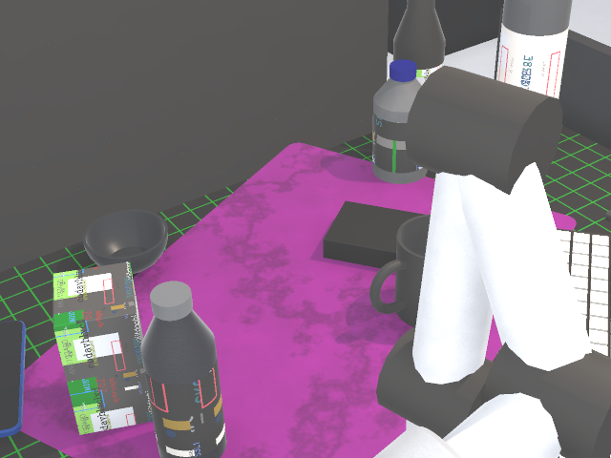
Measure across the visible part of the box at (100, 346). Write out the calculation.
Real size ≈ 13.7 cm
Endpoints: (87, 268), (114, 427)
Size in pixels = √((114 - 87)² + (427 - 268)²) = 161 px
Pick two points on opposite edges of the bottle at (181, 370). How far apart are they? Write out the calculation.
Real size ≈ 5.4 cm
Endpoints: (145, 375), (217, 366)
Size in pixels = √((217 - 145)² + (375 - 366)²) = 73 px
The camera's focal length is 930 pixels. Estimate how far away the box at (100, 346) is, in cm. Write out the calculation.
Depth = focal length × real size / size in pixels = 930 × 13.7 / 161 = 79.1 cm
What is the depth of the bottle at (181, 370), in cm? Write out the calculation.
Depth = focal length × real size / size in pixels = 930 × 5.4 / 73 = 68.8 cm
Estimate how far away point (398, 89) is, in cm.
103.4
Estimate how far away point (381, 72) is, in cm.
148.5
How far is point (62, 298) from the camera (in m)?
0.74
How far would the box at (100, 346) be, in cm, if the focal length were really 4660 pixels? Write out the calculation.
Depth = focal length × real size / size in pixels = 4660 × 13.7 / 161 = 396.5 cm
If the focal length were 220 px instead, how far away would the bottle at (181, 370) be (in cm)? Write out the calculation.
Depth = focal length × real size / size in pixels = 220 × 5.4 / 73 = 16.3 cm
